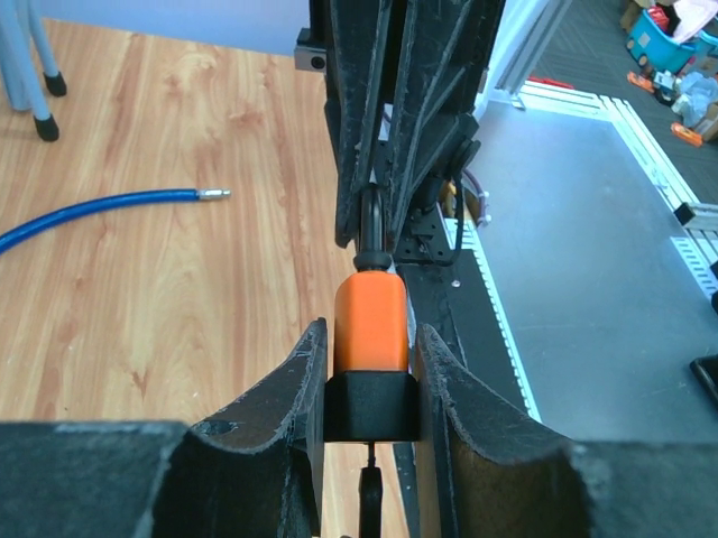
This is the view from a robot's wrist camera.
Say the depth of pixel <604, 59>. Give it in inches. 125.9
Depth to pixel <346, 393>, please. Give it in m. 0.111
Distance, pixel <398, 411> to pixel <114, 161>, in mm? 516
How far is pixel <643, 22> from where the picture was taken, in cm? 330.5
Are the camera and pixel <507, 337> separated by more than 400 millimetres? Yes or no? Yes
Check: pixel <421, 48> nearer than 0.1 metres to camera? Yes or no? No
